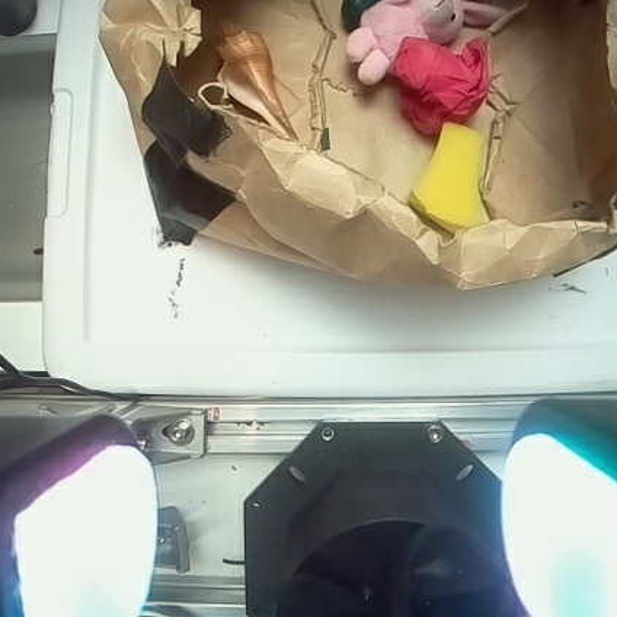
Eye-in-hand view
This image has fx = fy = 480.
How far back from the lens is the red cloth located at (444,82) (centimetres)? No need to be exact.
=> ~25 cm
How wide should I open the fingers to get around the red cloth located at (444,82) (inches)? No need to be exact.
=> ~2 in
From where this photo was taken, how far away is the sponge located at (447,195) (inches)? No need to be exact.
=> ~10 in
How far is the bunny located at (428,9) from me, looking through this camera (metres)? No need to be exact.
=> ~0.27 m
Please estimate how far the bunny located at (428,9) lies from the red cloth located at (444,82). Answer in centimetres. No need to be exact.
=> ~5 cm
